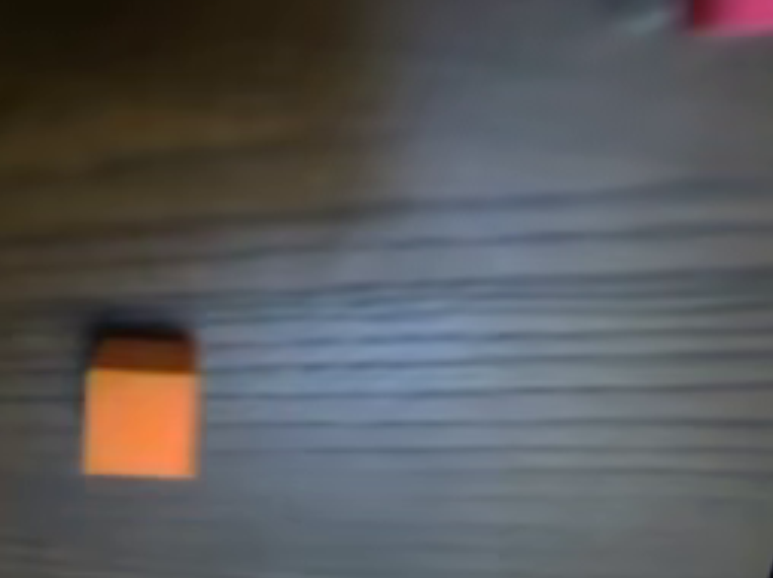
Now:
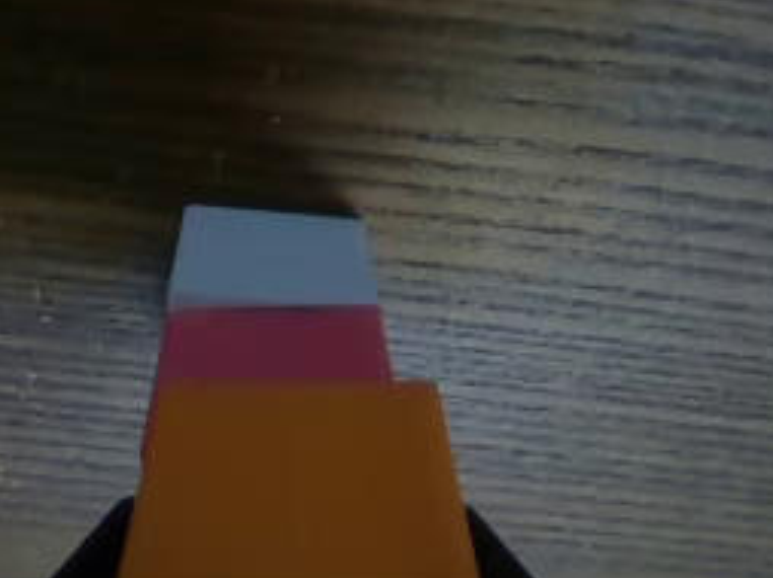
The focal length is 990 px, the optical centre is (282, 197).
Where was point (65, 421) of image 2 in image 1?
[545, 71]
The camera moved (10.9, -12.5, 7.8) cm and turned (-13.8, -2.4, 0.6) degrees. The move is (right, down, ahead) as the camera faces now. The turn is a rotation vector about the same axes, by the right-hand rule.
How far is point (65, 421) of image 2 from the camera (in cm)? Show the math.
In image 1: (545, 71)
Lens distortion: small
Corrected for the turn = (545, 71) rotated by (13.8, 2.4, -0.6) degrees = (606, -191)
Shift in y = -191 − 421 = -612 px
Pixels from centre = -191 − 197 = -388 px
Depth = (focal length × move down − pixels from centre × move ahead) ÷ shift = (990 × (-12.5) − (-388) × 7.8) ÷ (-612) = (-12375 − (-3026.4)) ÷ (-612) = -9348.6 ÷ (-612) = 15.3 cm
